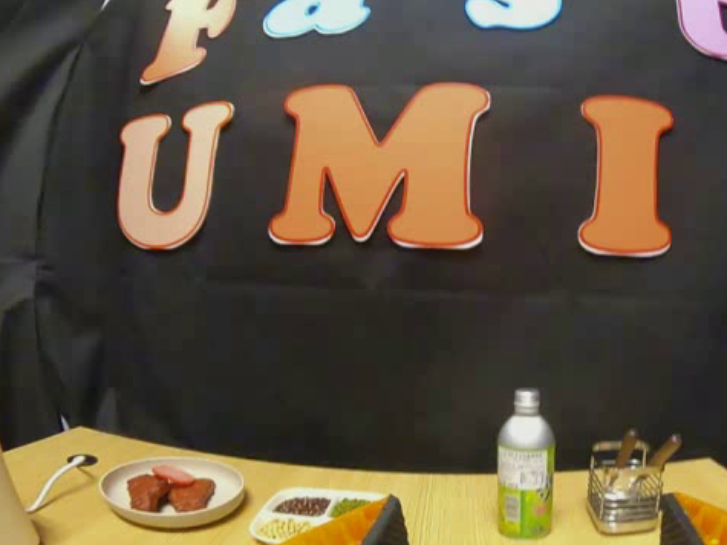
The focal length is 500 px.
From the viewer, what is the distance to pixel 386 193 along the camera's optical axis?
2.704 ft

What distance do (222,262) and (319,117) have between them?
34.1 cm

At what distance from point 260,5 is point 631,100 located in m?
0.818

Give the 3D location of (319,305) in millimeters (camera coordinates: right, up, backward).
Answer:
(-77, -62, -849)

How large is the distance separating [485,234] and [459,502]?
0.461m

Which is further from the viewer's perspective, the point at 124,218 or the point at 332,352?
the point at 124,218

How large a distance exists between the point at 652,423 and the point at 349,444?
51.2 cm

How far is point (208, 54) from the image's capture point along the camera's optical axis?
986 millimetres

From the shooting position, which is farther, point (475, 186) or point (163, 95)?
point (163, 95)

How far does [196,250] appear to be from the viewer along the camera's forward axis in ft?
3.078

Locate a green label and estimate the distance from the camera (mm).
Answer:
(525, 467), 433 mm

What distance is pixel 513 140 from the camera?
775 mm

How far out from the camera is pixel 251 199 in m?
0.905

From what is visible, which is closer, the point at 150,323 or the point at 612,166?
the point at 612,166

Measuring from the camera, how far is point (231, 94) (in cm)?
94.8

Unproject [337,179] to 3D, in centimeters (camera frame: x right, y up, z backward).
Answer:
(-5.1, 17.9, -85.3)

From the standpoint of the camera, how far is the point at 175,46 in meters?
1.026

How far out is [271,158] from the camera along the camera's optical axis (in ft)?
2.952
